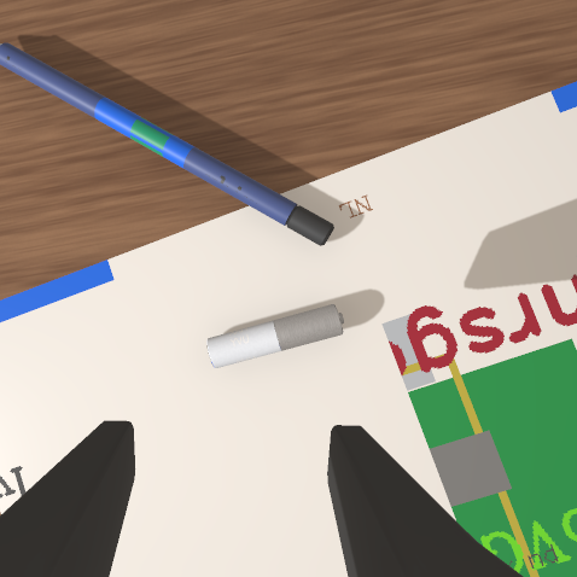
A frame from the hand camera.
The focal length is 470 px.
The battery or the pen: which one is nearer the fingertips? battery
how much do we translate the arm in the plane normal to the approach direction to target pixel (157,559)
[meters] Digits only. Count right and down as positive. [-0.027, 0.074]
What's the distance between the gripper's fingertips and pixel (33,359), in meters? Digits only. 0.102
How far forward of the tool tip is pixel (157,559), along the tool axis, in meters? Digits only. 0.043
